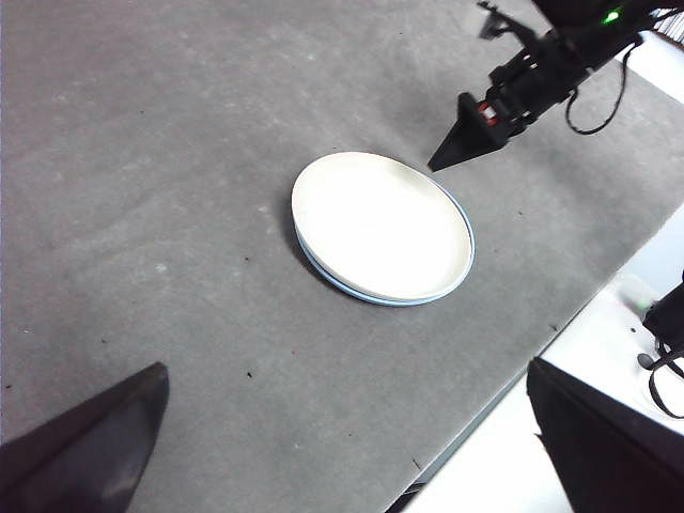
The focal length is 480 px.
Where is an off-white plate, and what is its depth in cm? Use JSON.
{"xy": [382, 227], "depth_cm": 53.9}
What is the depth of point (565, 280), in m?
0.566
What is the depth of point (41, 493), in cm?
7.9
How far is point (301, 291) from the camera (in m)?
0.477
